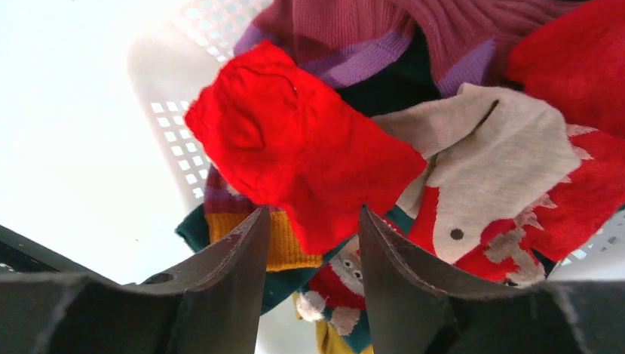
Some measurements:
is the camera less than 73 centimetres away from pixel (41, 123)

Yep.

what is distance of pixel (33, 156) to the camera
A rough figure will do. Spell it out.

Thirty-three centimetres.

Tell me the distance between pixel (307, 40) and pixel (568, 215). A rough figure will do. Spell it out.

Eighteen centimetres.

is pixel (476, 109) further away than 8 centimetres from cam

Yep.

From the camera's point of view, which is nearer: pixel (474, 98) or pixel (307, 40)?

Pixel (474, 98).

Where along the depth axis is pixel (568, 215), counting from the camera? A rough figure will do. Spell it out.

Eighteen centimetres.

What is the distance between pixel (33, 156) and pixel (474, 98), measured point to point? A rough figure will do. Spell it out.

Forty centimetres.

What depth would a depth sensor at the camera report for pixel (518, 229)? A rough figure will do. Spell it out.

Eighteen centimetres.

